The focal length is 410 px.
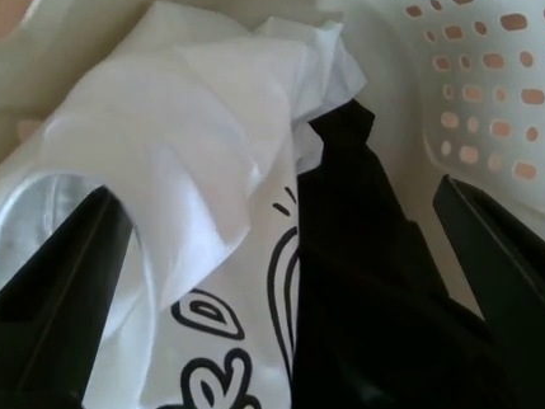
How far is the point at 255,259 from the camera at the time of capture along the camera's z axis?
0.693ft

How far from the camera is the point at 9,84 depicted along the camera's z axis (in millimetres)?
153

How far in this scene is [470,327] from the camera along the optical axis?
0.765ft

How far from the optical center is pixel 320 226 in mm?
374

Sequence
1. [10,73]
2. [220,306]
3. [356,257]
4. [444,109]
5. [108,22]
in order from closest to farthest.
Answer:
[10,73] → [220,306] → [108,22] → [356,257] → [444,109]

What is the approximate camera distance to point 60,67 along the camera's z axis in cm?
18.4

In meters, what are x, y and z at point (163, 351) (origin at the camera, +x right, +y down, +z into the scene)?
(-0.043, 0.058, 0.160)

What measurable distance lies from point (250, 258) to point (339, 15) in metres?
0.344

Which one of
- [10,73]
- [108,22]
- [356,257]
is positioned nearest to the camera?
[10,73]

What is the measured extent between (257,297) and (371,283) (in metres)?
0.104

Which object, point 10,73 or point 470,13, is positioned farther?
point 470,13

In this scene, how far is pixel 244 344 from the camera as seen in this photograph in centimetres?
18.3

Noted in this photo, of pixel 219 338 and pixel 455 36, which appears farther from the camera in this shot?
pixel 455 36

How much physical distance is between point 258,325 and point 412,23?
36.4 centimetres

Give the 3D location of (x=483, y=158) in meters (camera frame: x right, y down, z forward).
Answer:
(0.210, -0.046, 0.420)

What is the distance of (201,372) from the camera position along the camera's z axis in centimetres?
16.7

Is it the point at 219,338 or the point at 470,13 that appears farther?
the point at 470,13

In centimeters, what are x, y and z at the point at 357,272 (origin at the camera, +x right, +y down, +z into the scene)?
(5.9, 4.8, 29.1)

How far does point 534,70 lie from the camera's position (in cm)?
34.2

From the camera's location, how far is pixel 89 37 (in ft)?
0.667

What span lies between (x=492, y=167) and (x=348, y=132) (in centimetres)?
15.2

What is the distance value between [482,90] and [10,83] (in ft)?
1.293

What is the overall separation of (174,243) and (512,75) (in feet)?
1.108
